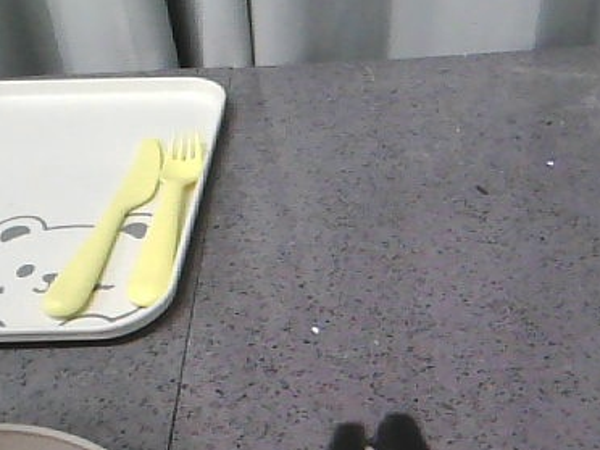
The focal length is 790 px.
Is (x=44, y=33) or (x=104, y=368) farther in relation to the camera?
(x=44, y=33)

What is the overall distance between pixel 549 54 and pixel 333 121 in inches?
7.76

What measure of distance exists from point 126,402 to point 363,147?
0.804 ft

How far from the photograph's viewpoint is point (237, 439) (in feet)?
1.14

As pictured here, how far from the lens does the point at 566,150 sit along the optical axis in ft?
1.69

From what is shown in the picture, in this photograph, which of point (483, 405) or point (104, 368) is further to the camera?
point (104, 368)

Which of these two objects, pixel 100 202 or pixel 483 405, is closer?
pixel 483 405

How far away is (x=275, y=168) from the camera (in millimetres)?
522

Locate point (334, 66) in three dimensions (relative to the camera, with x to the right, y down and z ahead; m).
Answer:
(0.028, -0.125, 0.637)

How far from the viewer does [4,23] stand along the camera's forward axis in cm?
66.2

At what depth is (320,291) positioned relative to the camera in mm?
422

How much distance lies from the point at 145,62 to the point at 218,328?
31.6cm

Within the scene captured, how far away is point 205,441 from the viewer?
1.147ft

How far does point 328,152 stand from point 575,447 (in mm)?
271

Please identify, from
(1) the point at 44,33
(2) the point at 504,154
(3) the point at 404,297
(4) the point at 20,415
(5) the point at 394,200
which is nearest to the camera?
(4) the point at 20,415

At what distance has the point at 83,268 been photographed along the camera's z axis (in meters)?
0.44

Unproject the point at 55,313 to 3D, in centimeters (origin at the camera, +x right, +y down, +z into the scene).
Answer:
(-12.3, 4.5, 41.4)

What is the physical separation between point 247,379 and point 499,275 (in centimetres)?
14.6

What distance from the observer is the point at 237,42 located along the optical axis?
644 millimetres

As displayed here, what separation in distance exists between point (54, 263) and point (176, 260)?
0.07 metres

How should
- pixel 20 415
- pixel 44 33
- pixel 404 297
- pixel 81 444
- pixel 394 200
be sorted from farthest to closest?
pixel 44 33, pixel 394 200, pixel 404 297, pixel 20 415, pixel 81 444

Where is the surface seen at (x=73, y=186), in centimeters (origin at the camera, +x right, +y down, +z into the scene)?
(-14.1, -2.4, 51.5)

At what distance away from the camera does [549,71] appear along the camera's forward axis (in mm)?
604
